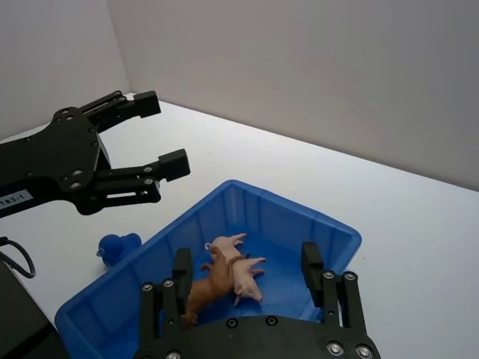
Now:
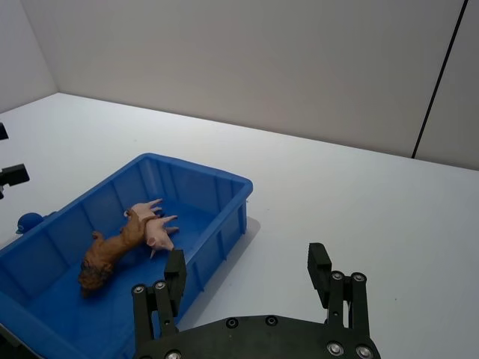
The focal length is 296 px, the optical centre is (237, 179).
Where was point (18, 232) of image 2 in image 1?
[98, 254]
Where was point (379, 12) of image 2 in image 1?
out of view
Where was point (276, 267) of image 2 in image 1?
[383, 340]
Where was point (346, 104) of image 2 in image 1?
[462, 136]
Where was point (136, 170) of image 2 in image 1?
[220, 197]
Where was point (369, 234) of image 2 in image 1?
out of view
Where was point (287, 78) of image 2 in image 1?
[388, 101]
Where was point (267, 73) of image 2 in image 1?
[364, 93]
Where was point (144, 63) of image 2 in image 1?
[223, 71]
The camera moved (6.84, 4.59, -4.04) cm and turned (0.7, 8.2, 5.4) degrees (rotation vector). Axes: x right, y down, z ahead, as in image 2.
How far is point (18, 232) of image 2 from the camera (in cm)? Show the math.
Match in image 1: (98, 254)
Lens distortion: small
With the camera's turn undone = (98, 254) rotated by (-0.7, -8.2, -5.4) degrees = (50, 280)
Shift in y = 280 - 232 = 48 px
Pixels from centre = 280 - 179 = 101 px
Depth = (focal length × move down - pixels from centre × move ahead) / shift = (296 × 4.59 - 101 × (-4.04)) / 48 = (1358.64 - (-408.04)) / 48 = 1766.68 / 48 = 36.8 cm
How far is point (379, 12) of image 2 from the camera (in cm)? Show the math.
Match in image 1: out of view, so can't triangulate
Estimated depth ≈ 41.3 cm
